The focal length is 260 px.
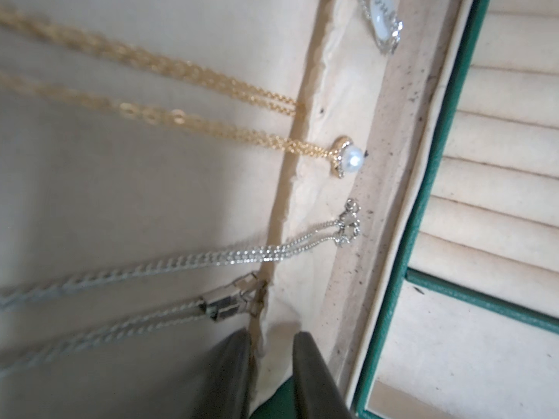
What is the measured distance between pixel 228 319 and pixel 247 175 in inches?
1.79

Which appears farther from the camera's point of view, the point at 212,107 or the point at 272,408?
the point at 272,408

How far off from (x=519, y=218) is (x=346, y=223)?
0.205ft

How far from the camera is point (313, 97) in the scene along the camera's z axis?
0.080 meters

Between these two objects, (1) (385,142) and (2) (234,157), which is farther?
(1) (385,142)

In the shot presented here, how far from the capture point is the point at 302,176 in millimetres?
87

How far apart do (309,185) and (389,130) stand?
0.044 meters

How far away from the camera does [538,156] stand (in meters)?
0.096

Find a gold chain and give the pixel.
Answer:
[158,114]

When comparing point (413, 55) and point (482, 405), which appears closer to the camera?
point (413, 55)

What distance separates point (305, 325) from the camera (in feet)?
0.399

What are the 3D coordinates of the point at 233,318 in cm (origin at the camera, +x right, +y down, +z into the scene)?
(-1.6, 3.5, 8.8)

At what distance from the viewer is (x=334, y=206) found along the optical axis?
0.364 ft

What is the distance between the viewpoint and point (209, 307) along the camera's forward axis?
0.075 metres

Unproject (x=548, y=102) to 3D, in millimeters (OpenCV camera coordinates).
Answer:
(95, -35, 93)

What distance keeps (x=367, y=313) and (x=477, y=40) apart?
4.37 inches

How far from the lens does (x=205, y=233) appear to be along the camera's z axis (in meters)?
0.070

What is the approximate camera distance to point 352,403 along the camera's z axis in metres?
0.128
